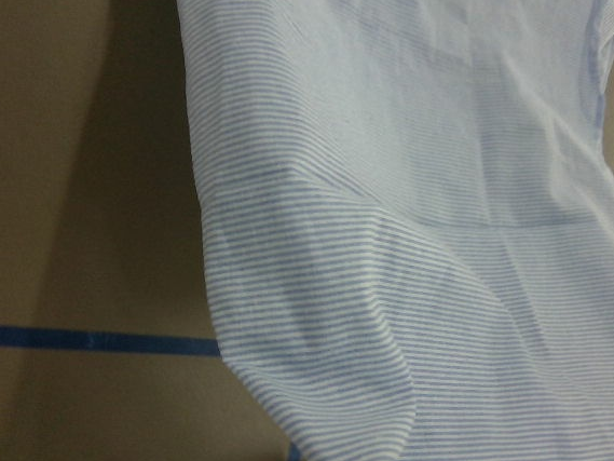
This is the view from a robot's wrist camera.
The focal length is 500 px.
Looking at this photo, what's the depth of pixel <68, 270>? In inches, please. Roughly 9.9 inches.
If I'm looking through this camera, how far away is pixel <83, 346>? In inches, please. About 10.3 inches.
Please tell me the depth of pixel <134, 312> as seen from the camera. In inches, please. 10.7 inches, roughly.
